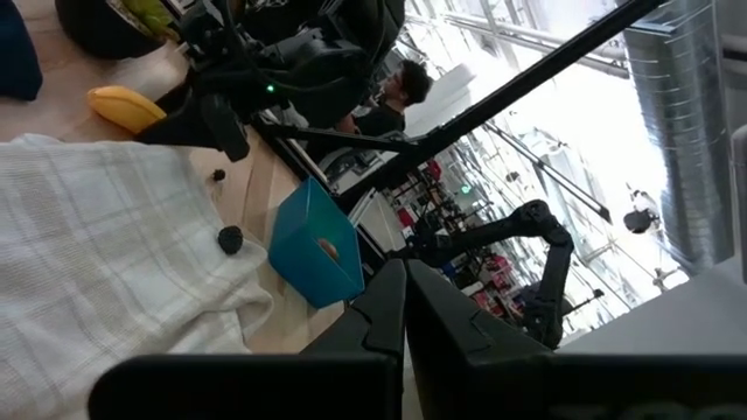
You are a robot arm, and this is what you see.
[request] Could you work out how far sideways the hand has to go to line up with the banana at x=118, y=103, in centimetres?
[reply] Left: 25.5 cm.
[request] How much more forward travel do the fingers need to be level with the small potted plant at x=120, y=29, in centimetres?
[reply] About 33.1 cm.
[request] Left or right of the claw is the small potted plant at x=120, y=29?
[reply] Left.
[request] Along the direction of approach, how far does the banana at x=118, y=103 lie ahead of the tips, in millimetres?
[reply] About 272 mm.
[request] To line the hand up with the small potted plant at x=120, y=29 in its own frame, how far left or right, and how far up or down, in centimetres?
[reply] Left: 27.5 cm / up: 10.2 cm.
